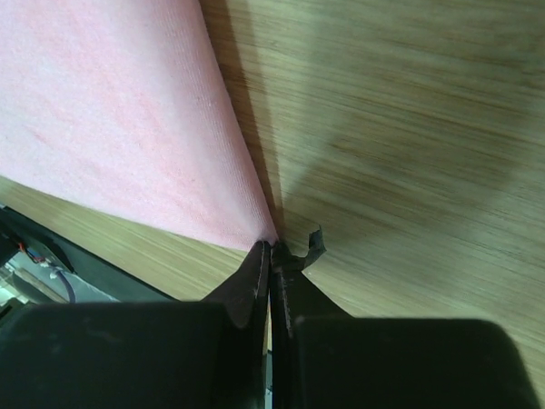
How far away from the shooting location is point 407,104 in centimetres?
7.7

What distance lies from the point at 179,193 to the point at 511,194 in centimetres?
11.0

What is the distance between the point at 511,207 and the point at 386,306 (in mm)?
73

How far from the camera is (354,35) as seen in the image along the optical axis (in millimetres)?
72

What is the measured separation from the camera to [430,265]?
0.11 metres

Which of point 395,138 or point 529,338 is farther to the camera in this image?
point 529,338

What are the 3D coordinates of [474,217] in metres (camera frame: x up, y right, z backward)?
(-0.003, 0.051, -0.088)

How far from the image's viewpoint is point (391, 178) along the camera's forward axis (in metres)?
0.09

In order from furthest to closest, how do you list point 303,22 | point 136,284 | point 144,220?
point 136,284, point 144,220, point 303,22

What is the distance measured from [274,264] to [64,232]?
303mm

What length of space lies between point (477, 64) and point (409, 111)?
0.053 ft

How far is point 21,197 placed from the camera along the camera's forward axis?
32.7 cm

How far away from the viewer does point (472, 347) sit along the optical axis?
0.104 ft

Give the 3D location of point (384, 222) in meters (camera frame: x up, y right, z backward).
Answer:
(-0.005, 0.034, -0.106)

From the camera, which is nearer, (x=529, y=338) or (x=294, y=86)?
(x=294, y=86)

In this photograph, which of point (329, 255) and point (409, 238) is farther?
point (329, 255)

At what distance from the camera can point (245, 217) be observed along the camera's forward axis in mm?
132

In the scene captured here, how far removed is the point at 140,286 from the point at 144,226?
0.457 ft

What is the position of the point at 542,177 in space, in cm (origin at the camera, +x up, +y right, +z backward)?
(0.6, 5.6, -7.3)

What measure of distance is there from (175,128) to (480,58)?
82 mm

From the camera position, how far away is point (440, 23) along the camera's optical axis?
0.205 ft

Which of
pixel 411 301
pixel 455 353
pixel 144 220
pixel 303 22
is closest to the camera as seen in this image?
pixel 455 353

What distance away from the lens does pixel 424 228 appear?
100mm
